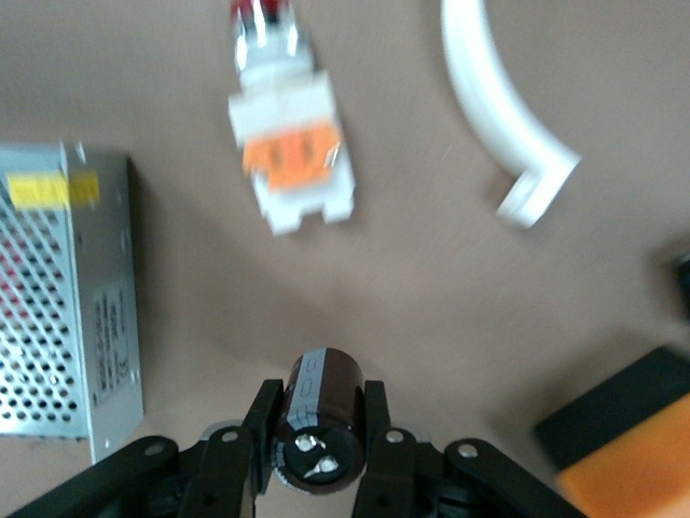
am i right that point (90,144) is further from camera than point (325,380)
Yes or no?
Yes.
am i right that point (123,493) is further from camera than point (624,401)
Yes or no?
No.
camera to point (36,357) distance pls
About 15.6 centimetres.
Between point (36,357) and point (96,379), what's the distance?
It comes to 2.2 centimetres.
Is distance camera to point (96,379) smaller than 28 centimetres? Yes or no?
Yes.
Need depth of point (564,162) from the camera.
It's about 14.8 centimetres away.
